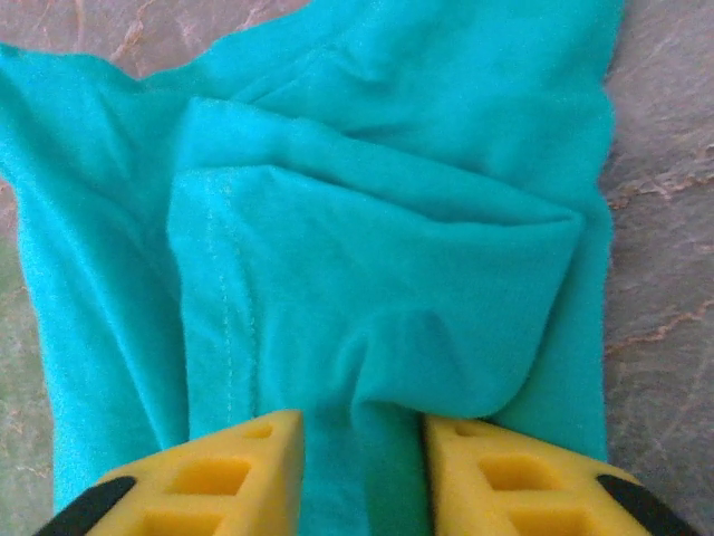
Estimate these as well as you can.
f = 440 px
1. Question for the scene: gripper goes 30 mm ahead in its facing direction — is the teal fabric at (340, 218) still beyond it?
nope
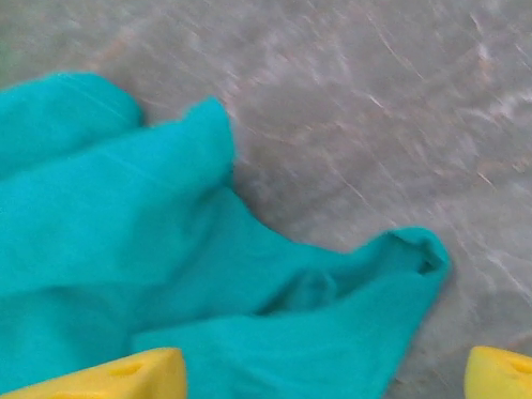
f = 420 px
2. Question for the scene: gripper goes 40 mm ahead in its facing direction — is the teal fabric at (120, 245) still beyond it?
yep
